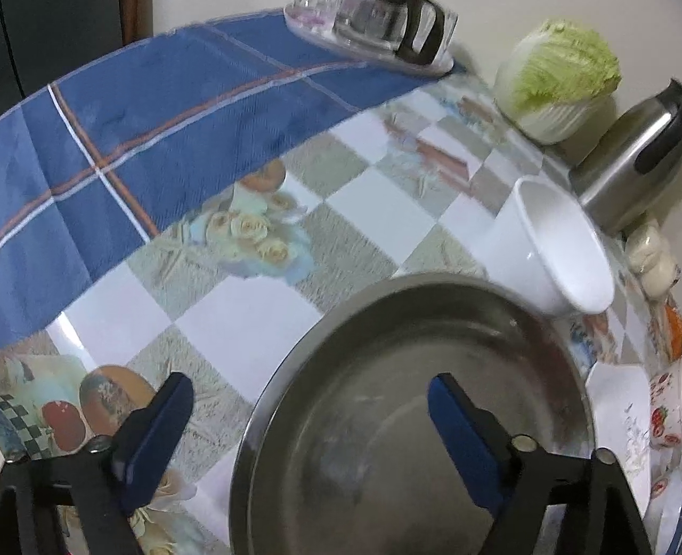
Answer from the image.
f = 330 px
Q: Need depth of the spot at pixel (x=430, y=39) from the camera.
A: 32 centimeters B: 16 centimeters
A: A
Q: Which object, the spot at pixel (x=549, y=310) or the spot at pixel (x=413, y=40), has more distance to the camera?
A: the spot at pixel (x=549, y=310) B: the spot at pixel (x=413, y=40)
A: B
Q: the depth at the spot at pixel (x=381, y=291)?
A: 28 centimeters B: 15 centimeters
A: B
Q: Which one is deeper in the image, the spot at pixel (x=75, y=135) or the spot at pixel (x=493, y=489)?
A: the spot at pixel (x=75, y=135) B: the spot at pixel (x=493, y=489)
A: A
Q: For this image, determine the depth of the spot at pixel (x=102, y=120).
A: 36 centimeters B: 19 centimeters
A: B
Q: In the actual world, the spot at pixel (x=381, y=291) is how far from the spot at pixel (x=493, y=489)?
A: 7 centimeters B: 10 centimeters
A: B
